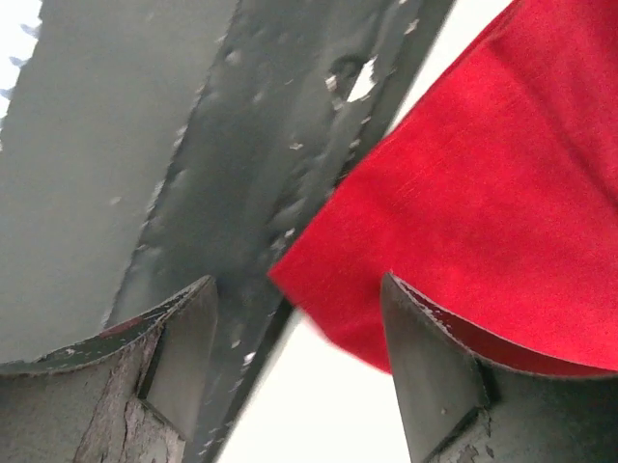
(1) What's the camera's distance to the surface at x=554, y=155 in centimetres?
Solution: 16.2
(2) Compare the depth of the surface at x=427, y=291 and the surface at x=250, y=29. Which is farther?
Solution: surface at x=427, y=291
(3) Where along the depth axis is the surface at x=275, y=390, counting from the camera in centimetres?
Solution: 16.9
